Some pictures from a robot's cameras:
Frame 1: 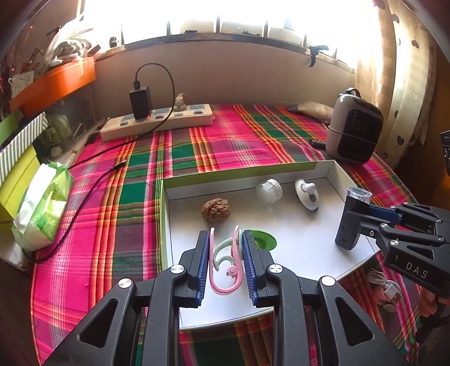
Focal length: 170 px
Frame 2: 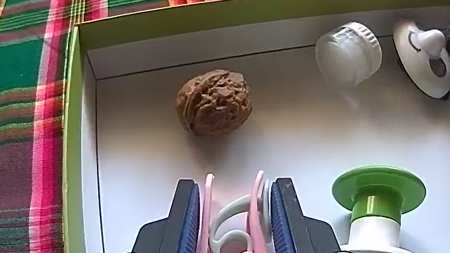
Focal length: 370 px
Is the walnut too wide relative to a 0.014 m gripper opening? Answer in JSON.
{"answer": true}

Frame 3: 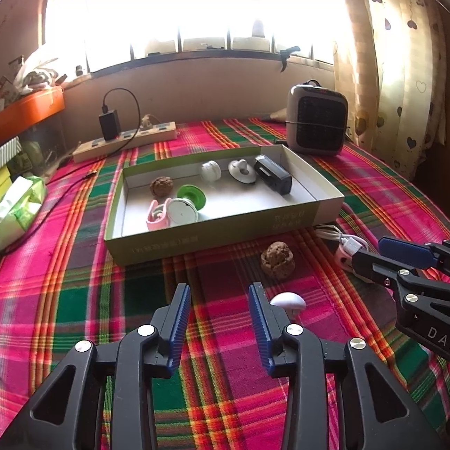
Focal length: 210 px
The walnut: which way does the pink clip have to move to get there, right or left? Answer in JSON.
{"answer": "right"}

